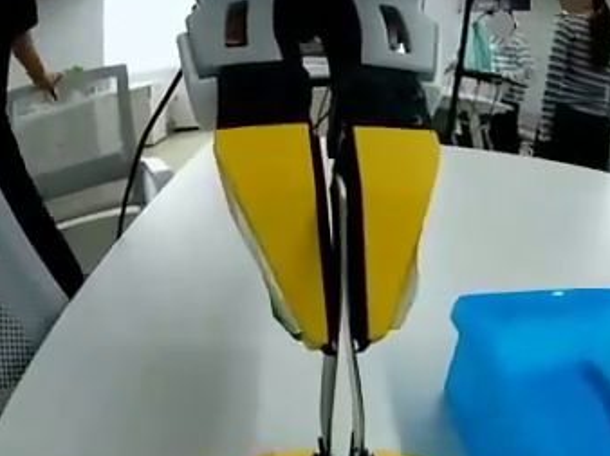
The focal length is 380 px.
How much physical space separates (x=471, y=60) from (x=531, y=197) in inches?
59.61

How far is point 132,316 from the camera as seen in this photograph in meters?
0.221

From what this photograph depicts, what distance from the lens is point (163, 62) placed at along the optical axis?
396.3cm

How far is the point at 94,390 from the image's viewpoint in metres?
0.164

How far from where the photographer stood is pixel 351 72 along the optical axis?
0.093 meters

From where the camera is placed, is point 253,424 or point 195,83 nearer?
point 195,83

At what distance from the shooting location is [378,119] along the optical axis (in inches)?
3.41

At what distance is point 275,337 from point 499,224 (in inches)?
10.59

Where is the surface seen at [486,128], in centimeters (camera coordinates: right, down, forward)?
(109.0, -64.5, 210.7)

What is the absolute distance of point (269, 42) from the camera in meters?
0.094

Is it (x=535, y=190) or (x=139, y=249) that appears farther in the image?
(x=535, y=190)

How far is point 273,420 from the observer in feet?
0.505

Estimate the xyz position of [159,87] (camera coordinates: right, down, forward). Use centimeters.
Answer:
(-166.6, -163.6, 393.1)

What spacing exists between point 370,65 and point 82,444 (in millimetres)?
190

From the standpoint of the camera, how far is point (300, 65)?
0.093 metres

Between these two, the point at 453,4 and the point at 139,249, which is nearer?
the point at 139,249

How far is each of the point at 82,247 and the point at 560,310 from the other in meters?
1.211

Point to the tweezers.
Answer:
(340, 419)
